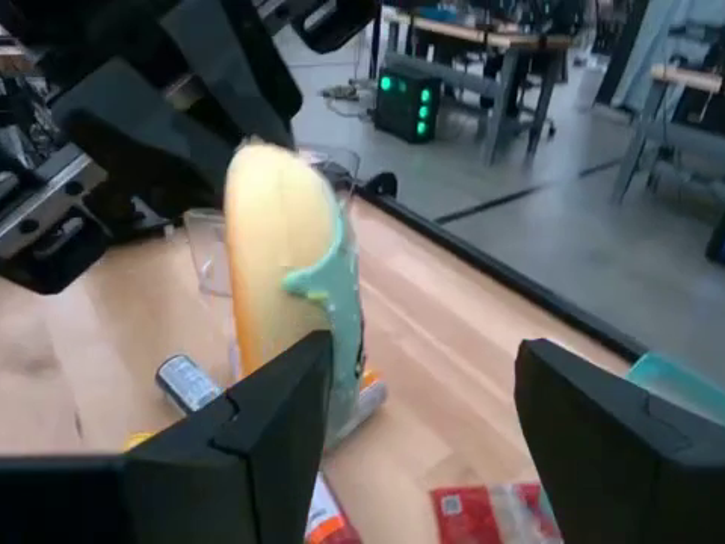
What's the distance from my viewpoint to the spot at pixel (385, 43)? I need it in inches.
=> 161.0 inches
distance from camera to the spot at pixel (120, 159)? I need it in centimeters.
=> 16.8 centimeters
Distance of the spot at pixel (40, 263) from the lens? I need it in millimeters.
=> 195 millimeters
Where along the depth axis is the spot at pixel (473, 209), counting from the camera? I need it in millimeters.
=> 2823 millimeters
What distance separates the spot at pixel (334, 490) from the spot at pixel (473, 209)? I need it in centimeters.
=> 259.3 centimeters
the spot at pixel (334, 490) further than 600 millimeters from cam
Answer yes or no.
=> no
